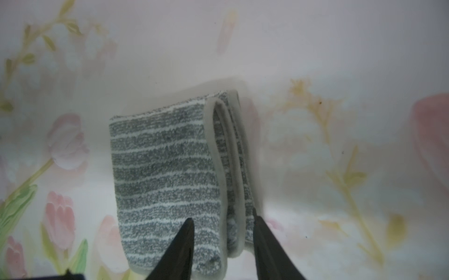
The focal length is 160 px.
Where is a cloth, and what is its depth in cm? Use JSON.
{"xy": [181, 167], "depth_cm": 14.2}
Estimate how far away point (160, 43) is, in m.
0.158
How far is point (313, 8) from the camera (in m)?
0.122
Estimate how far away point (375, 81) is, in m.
0.114
